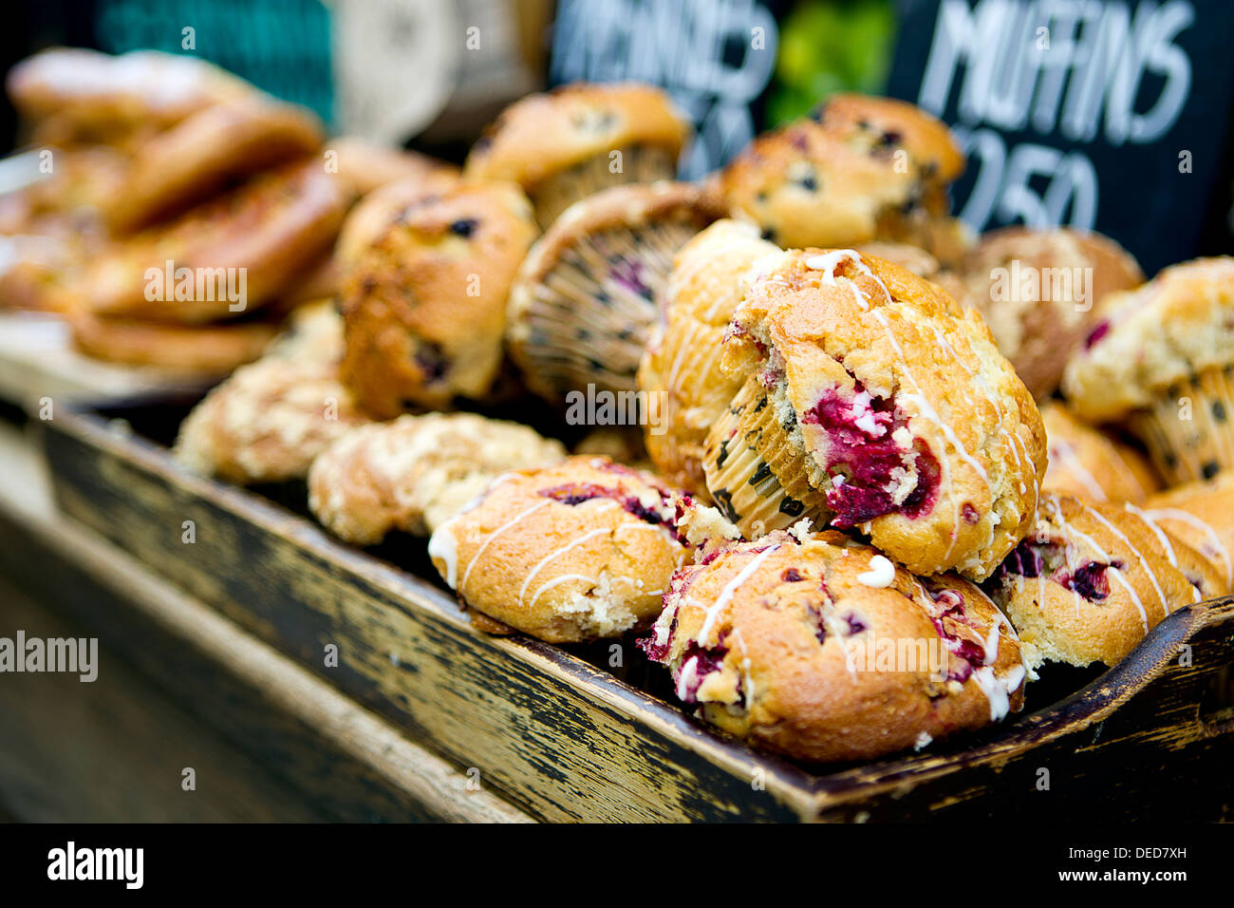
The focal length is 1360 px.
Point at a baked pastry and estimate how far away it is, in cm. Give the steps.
Position in the image: (833, 649)
Endpoints: (655, 623), (1025, 674)
Apparent size = sqrt((1025 - 655)**2 + (674 - 623)**2) = 373 px
True size ~ 9.2 cm
Depth = focal length * true size / apparent size = 1360 * 9.2 / 373 = 33.5 cm
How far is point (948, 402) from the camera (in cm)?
34.0
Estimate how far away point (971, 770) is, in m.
0.327
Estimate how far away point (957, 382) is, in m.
0.343
